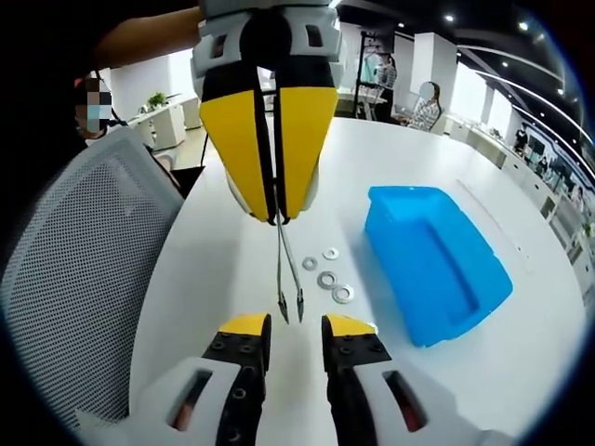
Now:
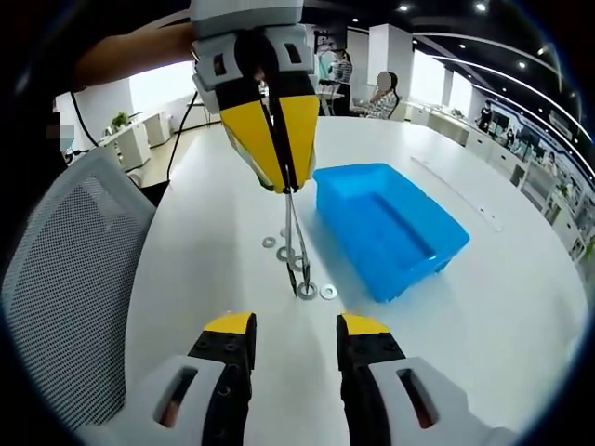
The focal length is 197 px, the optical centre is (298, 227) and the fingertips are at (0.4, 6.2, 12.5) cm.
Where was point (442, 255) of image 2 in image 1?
[487, 306]
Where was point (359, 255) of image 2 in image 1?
[403, 293]
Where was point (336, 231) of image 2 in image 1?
[383, 260]
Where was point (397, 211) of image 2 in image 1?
[447, 247]
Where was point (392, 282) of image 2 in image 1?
[436, 329]
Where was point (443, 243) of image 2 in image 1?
[488, 292]
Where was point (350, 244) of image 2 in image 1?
[396, 278]
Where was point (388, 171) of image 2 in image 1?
[442, 198]
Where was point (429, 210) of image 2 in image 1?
[479, 250]
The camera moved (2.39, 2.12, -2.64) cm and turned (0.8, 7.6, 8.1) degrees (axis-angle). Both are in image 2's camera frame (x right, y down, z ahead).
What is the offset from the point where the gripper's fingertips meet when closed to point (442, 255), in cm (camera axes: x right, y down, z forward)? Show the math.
In image 1: (487, 306)
Lens distortion: too large to triangulate
Depth by eye ≈ 13.7 cm
Right of the camera ≈ 12.6 cm
Down from the camera ≈ 2.4 cm
Offset = (right, down, depth) - fingertips = (12.6, 2.4, 13.7) - (0.4, 6.2, 12.5) = (12.2, -3.8, 1.2) cm
Would closing now pinch that exact spot? no
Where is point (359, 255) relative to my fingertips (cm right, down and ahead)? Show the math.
In image 1: (403, 293)
Lens distortion: too large to triangulate
Depth by eye ≈ 17.7 cm
Right of the camera ≈ 5.7 cm
Down from the camera ≈ 2.7 cm
Offset = (right, down, depth) - fingertips = (5.7, 2.7, 17.7) - (0.4, 6.2, 12.5) = (5.3, -3.5, 5.2) cm
Would closing now pinch that exact spot? no
